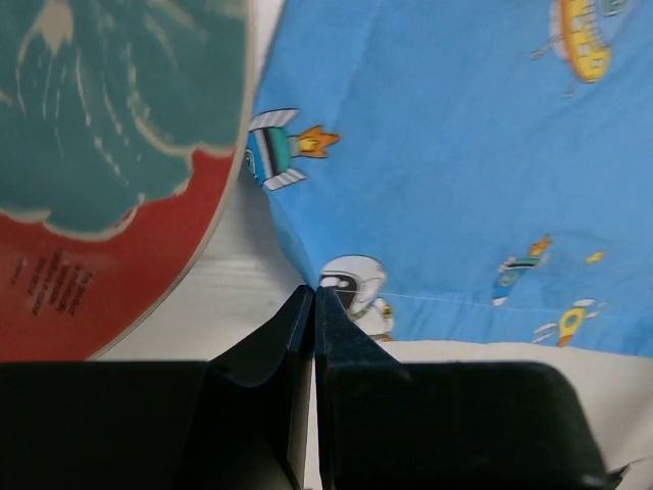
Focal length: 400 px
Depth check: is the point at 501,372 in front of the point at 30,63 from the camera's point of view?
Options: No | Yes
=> Yes
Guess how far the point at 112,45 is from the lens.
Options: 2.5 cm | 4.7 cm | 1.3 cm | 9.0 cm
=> 9.0 cm
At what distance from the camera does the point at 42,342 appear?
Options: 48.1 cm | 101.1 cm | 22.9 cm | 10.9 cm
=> 10.9 cm
